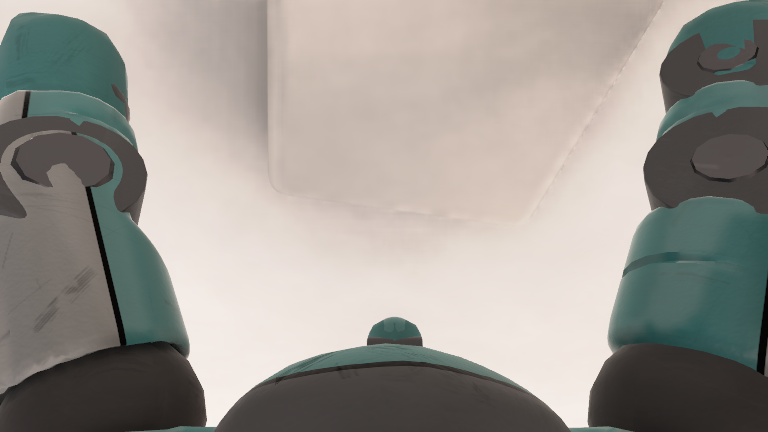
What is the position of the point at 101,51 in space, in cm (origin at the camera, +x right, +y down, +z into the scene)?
(-5.8, -3.4, 9.0)

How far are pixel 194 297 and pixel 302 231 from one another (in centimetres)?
8.9

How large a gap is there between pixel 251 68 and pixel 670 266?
0.446 feet

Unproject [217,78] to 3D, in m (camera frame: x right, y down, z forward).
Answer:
(-0.058, -0.048, 0.153)

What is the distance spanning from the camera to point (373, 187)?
151mm

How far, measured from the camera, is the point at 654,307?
0.06 metres

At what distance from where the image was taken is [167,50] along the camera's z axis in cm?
14.6

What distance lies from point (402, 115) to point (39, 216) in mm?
92

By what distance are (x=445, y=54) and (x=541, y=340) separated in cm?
22.3

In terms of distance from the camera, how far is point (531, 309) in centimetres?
25.7

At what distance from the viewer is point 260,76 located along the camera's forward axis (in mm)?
152

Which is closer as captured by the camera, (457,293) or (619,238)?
(619,238)

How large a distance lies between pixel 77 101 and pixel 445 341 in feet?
0.82

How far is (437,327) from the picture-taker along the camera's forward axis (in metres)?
0.27

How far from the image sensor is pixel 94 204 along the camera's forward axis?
6.6cm

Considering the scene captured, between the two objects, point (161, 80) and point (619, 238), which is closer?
point (161, 80)

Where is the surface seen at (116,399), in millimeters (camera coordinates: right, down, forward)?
(-32, 22, 53)

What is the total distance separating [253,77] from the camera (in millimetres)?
153

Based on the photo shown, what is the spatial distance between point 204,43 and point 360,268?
0.422ft

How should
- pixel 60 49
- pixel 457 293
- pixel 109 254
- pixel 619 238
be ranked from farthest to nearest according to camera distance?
pixel 457 293 > pixel 619 238 > pixel 60 49 > pixel 109 254

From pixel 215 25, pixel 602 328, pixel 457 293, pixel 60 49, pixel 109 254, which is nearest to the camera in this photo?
pixel 109 254

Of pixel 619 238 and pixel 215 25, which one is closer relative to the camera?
pixel 215 25

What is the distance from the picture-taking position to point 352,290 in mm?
244
